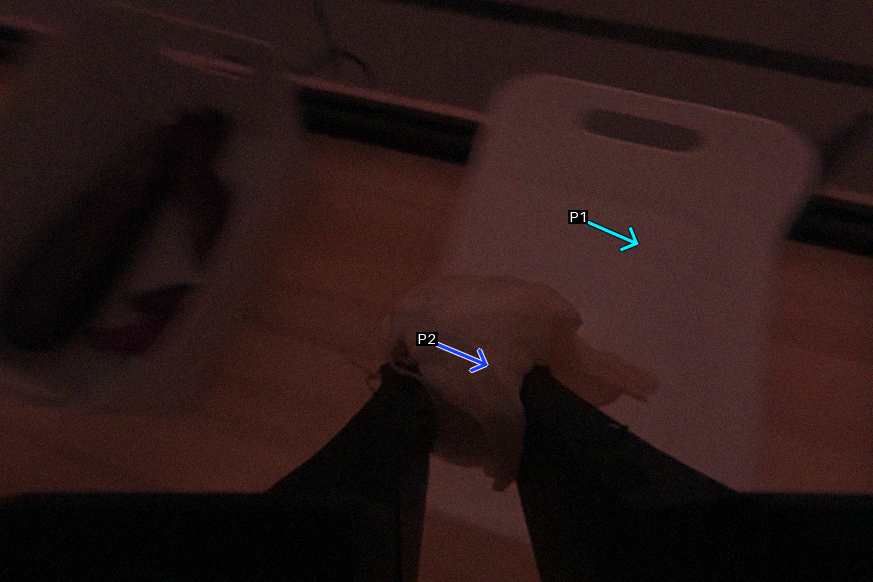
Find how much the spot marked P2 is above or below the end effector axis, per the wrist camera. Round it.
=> up: 1 centimetre
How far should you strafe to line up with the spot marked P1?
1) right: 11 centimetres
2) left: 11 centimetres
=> 1)
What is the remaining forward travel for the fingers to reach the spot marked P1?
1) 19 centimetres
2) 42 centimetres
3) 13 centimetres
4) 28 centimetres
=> 1)
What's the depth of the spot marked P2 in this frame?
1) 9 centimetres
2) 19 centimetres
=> 1)
